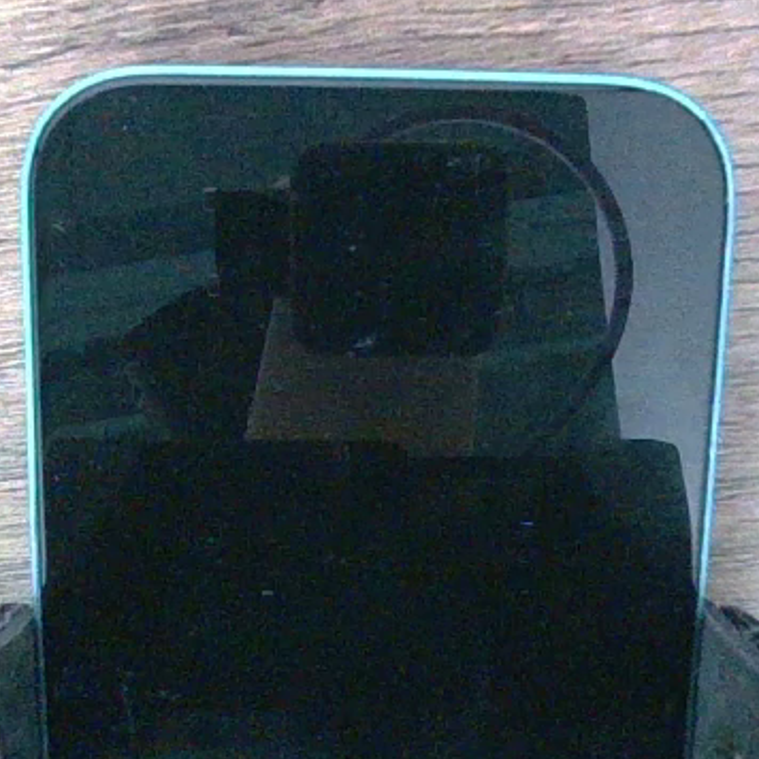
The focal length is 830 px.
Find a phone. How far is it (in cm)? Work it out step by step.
Location: (374, 331)
Endpoints: (33, 469), (713, 469)
Apparent size = 713 − 33 = 680 px
Physical size ≈ 7.0 cm
Depth = focal length × physical size ÷ apparent size = 830 × 7.0 ÷ 680 = 8.5 cm
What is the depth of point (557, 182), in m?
0.08
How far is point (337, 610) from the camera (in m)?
0.09
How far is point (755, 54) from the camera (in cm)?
8.6
